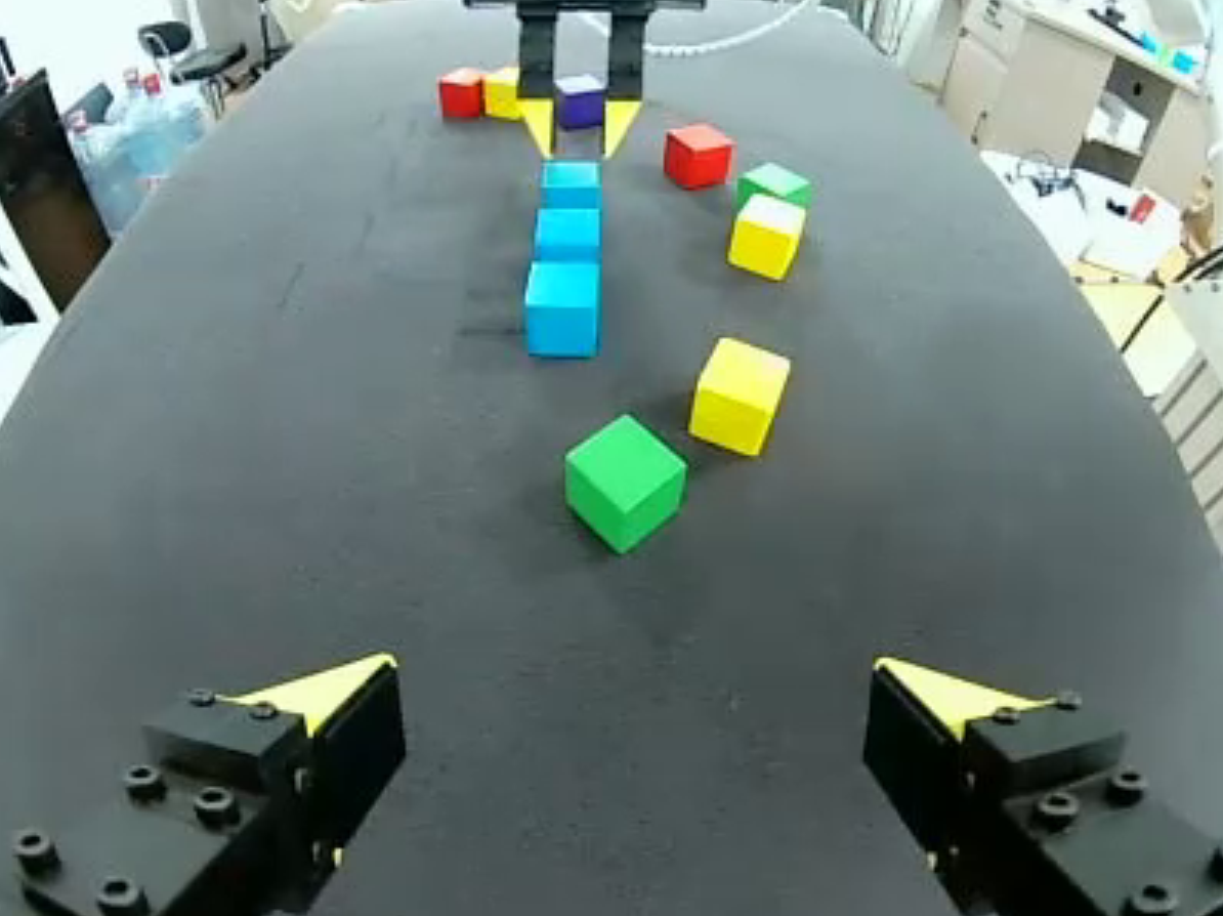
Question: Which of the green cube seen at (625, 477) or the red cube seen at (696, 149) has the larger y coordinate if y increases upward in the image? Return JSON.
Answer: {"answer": "the red cube"}

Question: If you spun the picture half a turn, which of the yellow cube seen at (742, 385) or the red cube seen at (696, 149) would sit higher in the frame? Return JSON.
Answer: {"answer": "the yellow cube"}

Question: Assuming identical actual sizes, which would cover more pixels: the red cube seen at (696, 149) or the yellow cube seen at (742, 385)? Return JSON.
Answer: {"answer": "the yellow cube"}

